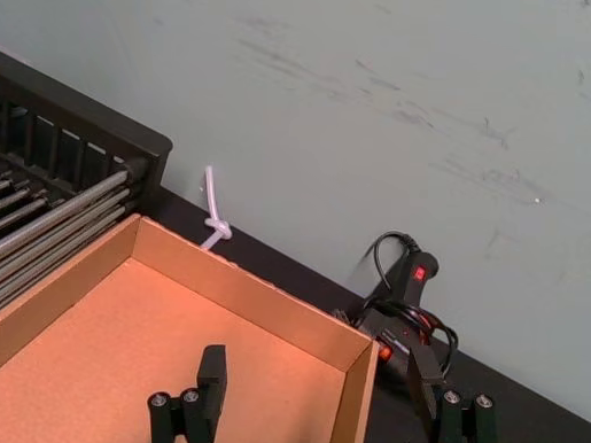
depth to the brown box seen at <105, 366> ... 26.9 centimetres
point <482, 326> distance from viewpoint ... 40.9 centimetres
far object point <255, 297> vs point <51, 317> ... Point <255, 297>
